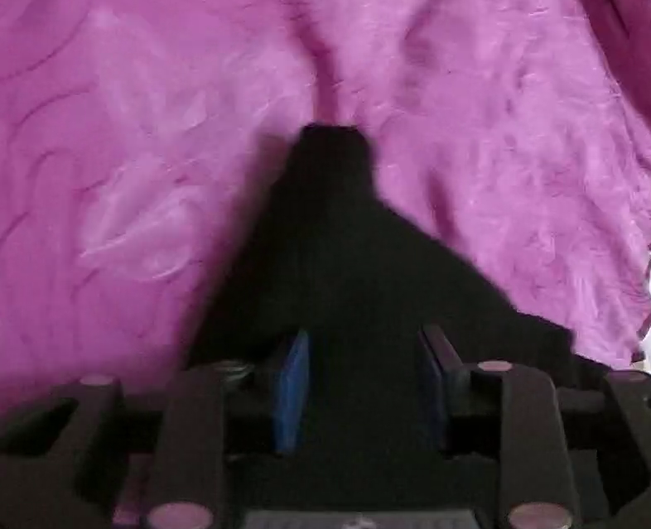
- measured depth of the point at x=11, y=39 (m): 0.134
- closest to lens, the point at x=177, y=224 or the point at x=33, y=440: point at x=33, y=440
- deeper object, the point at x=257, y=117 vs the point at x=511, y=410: point at x=257, y=117
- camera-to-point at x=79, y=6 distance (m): 0.153
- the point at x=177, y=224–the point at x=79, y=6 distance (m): 0.068
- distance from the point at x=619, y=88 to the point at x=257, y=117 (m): 0.617
